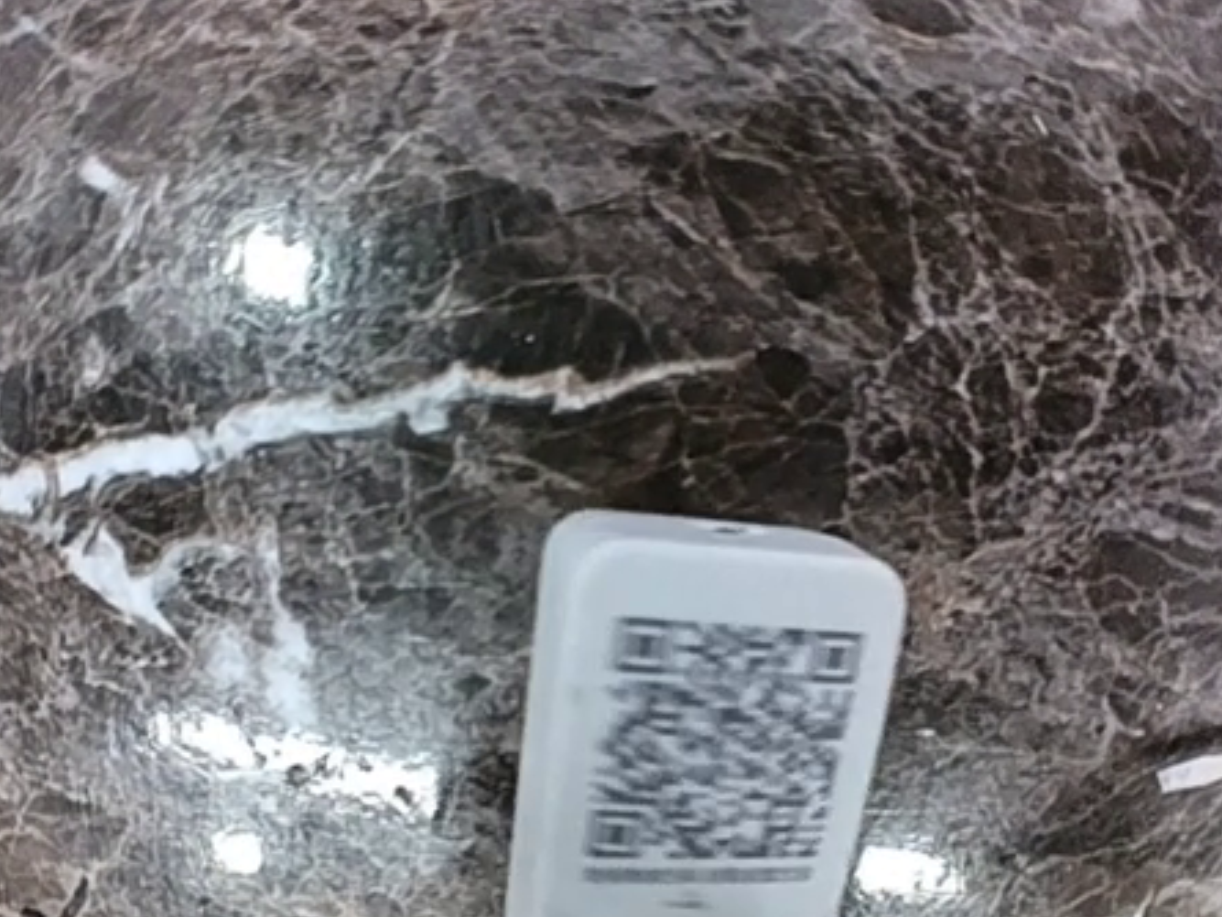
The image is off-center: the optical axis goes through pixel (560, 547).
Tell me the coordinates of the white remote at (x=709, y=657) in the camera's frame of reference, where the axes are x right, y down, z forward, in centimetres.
(1.5, 1.1, 9.1)
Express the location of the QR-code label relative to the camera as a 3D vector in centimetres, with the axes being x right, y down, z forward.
(1.7, 1.6, 9.2)
